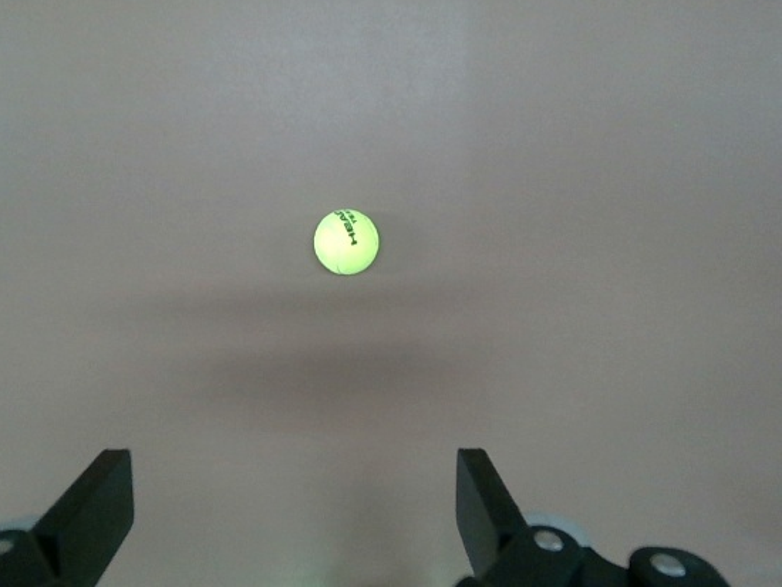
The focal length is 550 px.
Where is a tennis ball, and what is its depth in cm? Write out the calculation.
Pixel: (347, 232)
Edge pixels: (346, 209), (346, 275)
Span in the image = 275 - 209 = 66 px
Real span ≈ 6.6 cm
Depth = focal length * real span / span in the image = 550 * 6.6 / 66 = 55.0 cm
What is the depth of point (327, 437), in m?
0.64
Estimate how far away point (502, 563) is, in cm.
10.5
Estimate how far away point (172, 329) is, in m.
0.62
